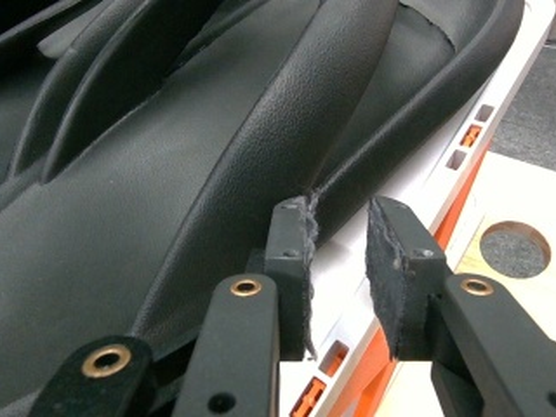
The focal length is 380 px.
- At what distance from the camera does pixel (52, 61) appear (meters)? Just the number.
= 0.215
- From this vantage point, how far off is pixel (468, 204) (meters)? Just the number.
= 0.295
- Is pixel (56, 122) nearer to the camera than pixel (61, 28), or the other way round?
= pixel (56, 122)
- Camera-to-pixel (165, 40) range (meters)? Just the number.
= 0.157
- Less than 0.1 metres between the lens and pixel (59, 167)?
= nope
- depth from camera for pixel (436, 179)
Use meters. Just the number.
= 0.132
- How far are pixel (436, 179) and pixel (52, 61) from each other (meters)? Just the number.
= 0.209
